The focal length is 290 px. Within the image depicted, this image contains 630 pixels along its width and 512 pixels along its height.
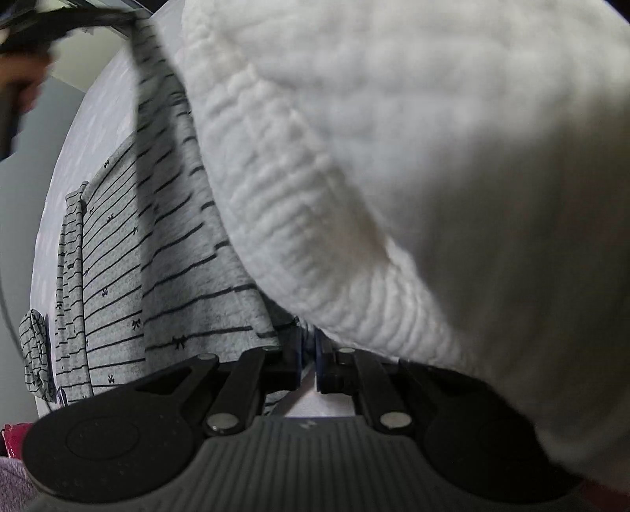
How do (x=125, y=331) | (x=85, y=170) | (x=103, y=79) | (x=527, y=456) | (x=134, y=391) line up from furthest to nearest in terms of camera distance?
(x=103, y=79) → (x=85, y=170) → (x=125, y=331) → (x=134, y=391) → (x=527, y=456)

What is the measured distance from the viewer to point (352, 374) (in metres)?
0.088

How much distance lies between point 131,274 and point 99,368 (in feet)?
0.526

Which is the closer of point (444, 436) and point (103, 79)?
point (444, 436)

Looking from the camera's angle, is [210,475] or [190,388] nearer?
[210,475]

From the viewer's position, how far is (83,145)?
631mm

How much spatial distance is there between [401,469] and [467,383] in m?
0.035

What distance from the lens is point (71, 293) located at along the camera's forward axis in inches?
15.27

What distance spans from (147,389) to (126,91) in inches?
30.23

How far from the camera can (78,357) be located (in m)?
0.345

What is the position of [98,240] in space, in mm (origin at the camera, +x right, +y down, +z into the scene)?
(-331, -37, 377)

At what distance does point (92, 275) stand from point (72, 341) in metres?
0.125

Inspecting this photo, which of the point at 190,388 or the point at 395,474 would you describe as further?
the point at 190,388

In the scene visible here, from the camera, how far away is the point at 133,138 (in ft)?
1.175

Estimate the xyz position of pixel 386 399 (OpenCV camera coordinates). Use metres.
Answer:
(0.019, 0.033, 0.065)

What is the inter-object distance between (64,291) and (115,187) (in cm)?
23.2

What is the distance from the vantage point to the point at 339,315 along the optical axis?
0.074m

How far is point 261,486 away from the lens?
3.9 cm

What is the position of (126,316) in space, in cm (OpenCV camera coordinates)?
(-21.2, 6.1, 29.2)

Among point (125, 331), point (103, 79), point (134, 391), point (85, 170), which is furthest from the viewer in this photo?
point (103, 79)

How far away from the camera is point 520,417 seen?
48 mm

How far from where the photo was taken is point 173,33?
0.504 metres

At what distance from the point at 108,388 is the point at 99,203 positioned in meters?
0.306
